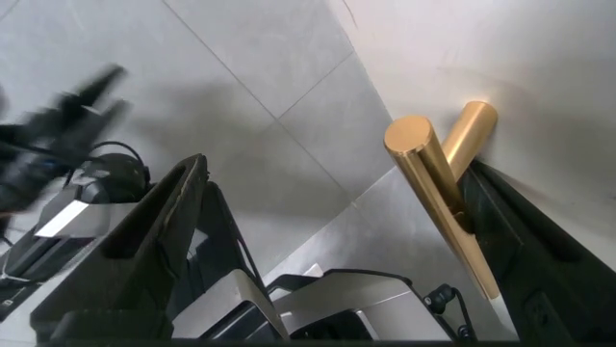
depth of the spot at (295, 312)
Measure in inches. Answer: Approximately 24.7 inches
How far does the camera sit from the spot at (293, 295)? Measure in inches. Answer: Approximately 25.9 inches
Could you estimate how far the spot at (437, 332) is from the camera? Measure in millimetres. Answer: Approximately 542 millimetres
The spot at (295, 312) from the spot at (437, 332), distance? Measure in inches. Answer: Approximately 10.5 inches
